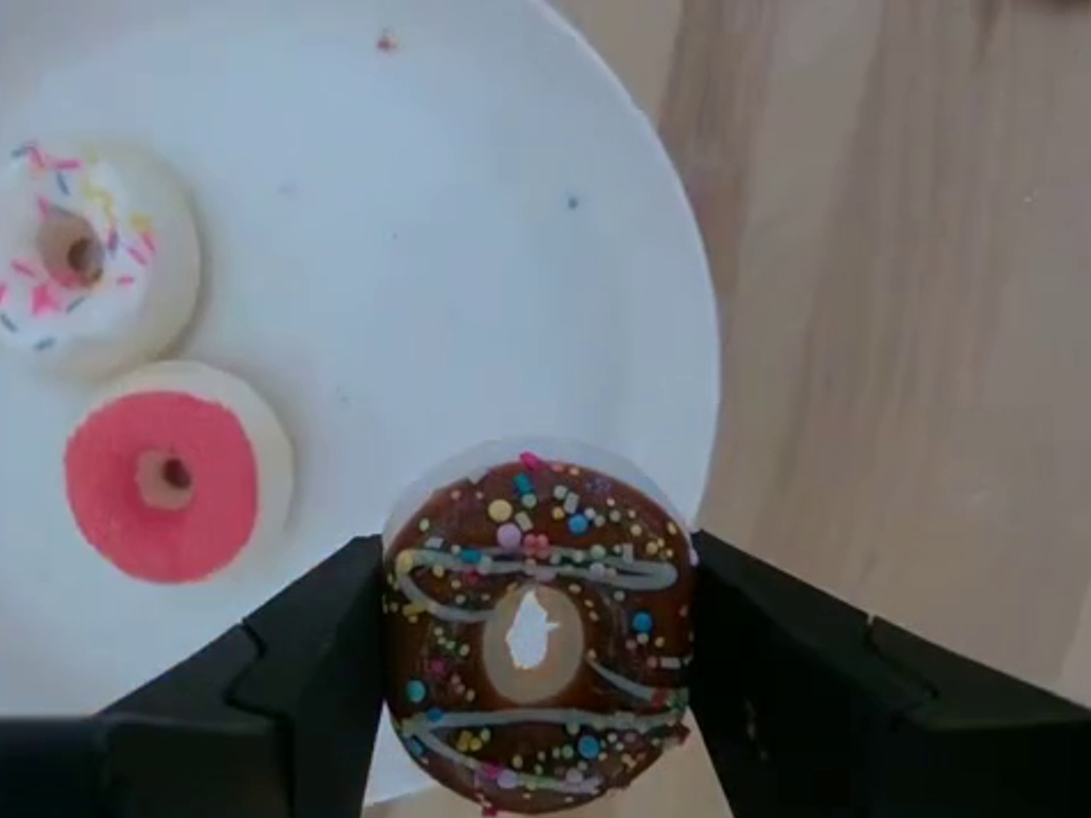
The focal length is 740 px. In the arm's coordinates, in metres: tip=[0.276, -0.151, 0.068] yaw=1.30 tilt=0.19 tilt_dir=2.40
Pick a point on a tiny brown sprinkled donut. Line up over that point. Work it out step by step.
Tiny brown sprinkled donut: at (542, 631)
Going straight down, the gripper lands at: (521, 548)
Gap right in the image ≈ 0.000 m
Gap up in the image ≈ -0.002 m
Image right, in the arm's axes = (cos(yaw), sin(yaw)) = (cos(1.30), sin(1.30)) = (0.267, 0.964)
Image up, in the arm's axes = (-sin(yaw), cos(yaw)) = (-0.964, 0.267)
Move = gap right · image right + gap up · image up = 0.000 · (0.267, 0.964) + (-0.002) · (-0.964, 0.267) = (0.002, -0.001) m
New position = tip + move = (0.276, -0.151) + (0.002, -0.001) = (0.278, -0.152) m
Distance to move = √(0.002² + (-0.001)²) = 0.002 m
Lined up to begin with (within 0.02 m)? 0.002 < 0.02, so yes
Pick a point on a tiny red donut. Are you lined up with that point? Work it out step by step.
Tiny red donut: at (173, 480)
Going straight down, the gripper lands at: (521, 548)
Gap right in the image ≈ -0.067 m
Gap up in the image ≈ -0.004 m
Image right, in the arm's axes = (cos(yaw), sin(yaw)) = (cos(1.30), sin(1.30)) = (0.267, 0.964)
Image up, in the arm's axes = (-sin(yaw), cos(yaw)) = (-0.964, 0.267)
Move = gap right · image right + gap up · image up = -0.067 · (0.267, 0.964) + (-0.004) · (-0.964, 0.267) = (-0.014, -0.066) m
New position = tip + move = (0.276, -0.151) + (-0.014, -0.066) = (0.262, -0.217) m
Distance to move = √((-0.014)² + (-0.066)²) = 0.067 m
Lined up (within 0.02 m)? 0.067 ≥ 0.02, so no
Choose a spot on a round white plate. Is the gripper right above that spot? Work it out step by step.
Round white plate: at (471, 207)
Going straight down, the gripper lands at: (521, 548)
Gap right in the image ≈ -0.001 m
Gap up in the image ≈ 0.056 m
Image right, in the arm's axes = (cos(yaw), sin(yaw)) = (cos(1.30), sin(1.30)) = (0.267, 0.964)
Image up, in the arm's axes = (-sin(yaw), cos(yaw)) = (-0.964, 0.267)
Move = gap right · image right + gap up · image up = -0.001 · (0.267, 0.964) + 0.056 · (-0.964, 0.267) = (-0.054, 0.014) m
New position = tip + move = (0.276, -0.151) + (-0.054, 0.014) = (0.222, -0.137) m
Distance to move = √((-0.054)² + 0.014²) = 0.056 m
Lined up (within 0.02 m)? 0.056 ≥ 0.02, so no
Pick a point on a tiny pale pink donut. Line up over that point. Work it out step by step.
Tiny pale pink donut: at (152, 537)
Going straight down, the gripper lands at: (521, 548)
Gap right in the image ≈ -0.070 m
Gap up in the image ≈ -0.015 m
Image right, in the arm's axes = (cos(yaw), sin(yaw)) = (cos(1.30), sin(1.30)) = (0.267, 0.964)
Image up, in the arm's axes = (-sin(yaw), cos(yaw)) = (-0.964, 0.267)
Move = gap right · image right + gap up · image up = -0.070 · (0.267, 0.964) + (-0.015) · (-0.964, 0.267) = (-0.004, -0.071) m
New position = tip + move = (0.276, -0.151) + (-0.004, -0.071) = (0.272, -0.222) m
Distance to move = √((-0.004)² + (-0.071)²) = 0.071 m
Lined up to begin with (within 0.02 m)? 0.071 ≥ 0.02, so no
